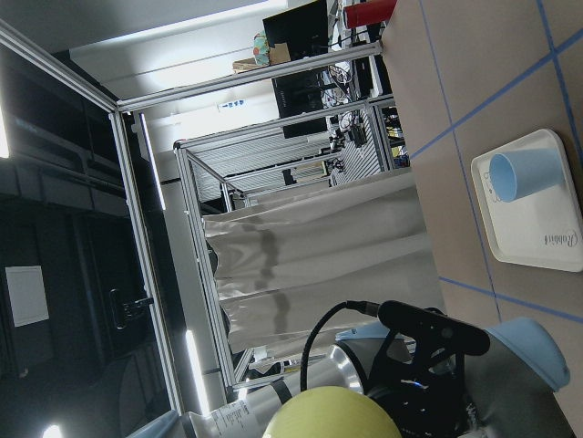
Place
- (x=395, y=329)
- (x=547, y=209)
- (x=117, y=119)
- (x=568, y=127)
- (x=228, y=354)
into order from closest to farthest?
(x=395, y=329), (x=568, y=127), (x=547, y=209), (x=117, y=119), (x=228, y=354)

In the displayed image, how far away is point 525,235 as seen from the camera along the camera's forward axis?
767 mm

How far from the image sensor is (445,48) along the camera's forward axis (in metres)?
0.93

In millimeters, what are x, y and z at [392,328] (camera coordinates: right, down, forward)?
(81, 90, 343)

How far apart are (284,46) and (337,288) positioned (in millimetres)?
1263

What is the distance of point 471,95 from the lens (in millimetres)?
861

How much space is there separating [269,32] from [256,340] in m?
1.50

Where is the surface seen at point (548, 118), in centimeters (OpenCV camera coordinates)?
(38.4, -14.9, 63.0)

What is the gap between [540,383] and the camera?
36.1 cm

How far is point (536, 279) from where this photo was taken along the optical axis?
2.528 ft

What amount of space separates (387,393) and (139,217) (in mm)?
1193

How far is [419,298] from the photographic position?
74.69 inches

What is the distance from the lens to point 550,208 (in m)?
0.67

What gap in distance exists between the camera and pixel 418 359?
0.34 m

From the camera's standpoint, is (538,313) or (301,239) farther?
(301,239)

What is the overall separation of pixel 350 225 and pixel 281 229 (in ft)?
1.06

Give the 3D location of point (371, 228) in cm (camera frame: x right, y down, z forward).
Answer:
(36.5, 5.1, 195.8)

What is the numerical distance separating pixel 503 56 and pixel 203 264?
1.55 meters

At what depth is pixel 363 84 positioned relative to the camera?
2116mm

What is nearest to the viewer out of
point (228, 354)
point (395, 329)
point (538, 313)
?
point (395, 329)

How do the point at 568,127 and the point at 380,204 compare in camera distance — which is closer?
the point at 568,127

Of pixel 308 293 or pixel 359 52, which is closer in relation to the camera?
pixel 359 52

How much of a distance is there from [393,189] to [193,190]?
944 millimetres
